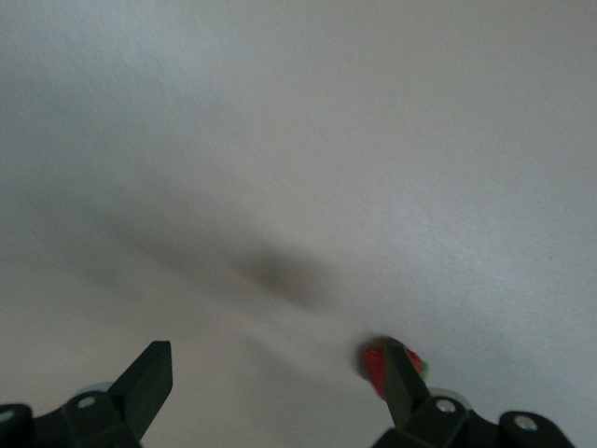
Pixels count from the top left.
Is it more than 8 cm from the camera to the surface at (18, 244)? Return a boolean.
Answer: true
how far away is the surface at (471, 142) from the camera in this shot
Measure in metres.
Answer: It's roughly 0.199 m from the lens.
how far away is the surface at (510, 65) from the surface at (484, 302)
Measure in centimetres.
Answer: Just about 13.3 cm.
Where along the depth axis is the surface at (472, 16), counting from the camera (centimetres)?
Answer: 19.0 cm or so.
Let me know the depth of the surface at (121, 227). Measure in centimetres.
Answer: Roughly 19.8 cm from the viewpoint.
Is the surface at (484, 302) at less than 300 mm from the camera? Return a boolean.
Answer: true
